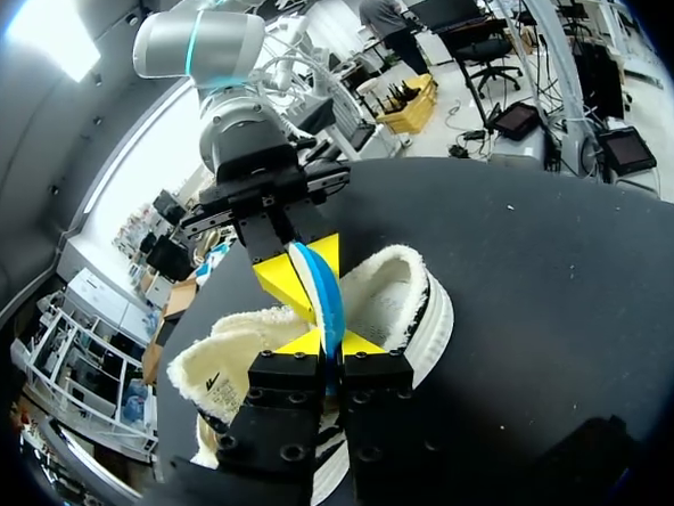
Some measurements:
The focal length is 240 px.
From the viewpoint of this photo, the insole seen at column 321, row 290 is 9.7 centimeters away.
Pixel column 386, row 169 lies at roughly 31.1 centimeters from the camera.
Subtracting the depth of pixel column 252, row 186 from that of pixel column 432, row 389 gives -2.8 centimeters.
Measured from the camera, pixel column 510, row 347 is 10.9 centimeters away.
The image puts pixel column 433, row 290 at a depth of 13.4 centimeters.
